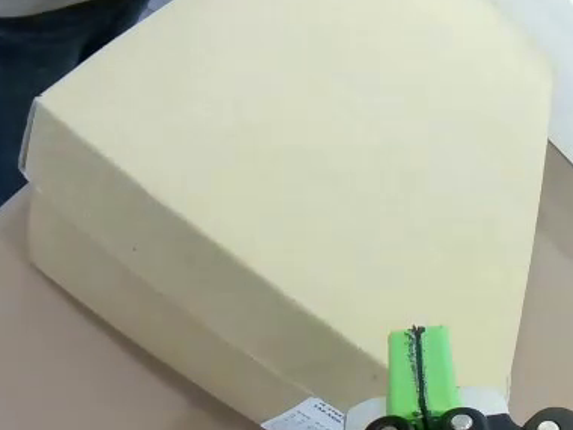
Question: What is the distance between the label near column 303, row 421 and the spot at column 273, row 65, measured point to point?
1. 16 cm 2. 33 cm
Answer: 1

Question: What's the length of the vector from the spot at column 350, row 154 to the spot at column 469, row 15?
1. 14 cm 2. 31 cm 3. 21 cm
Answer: 3

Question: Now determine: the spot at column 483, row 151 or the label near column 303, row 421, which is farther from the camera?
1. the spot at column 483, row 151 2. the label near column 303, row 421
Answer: 1

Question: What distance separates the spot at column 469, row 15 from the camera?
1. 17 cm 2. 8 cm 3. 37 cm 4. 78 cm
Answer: 3

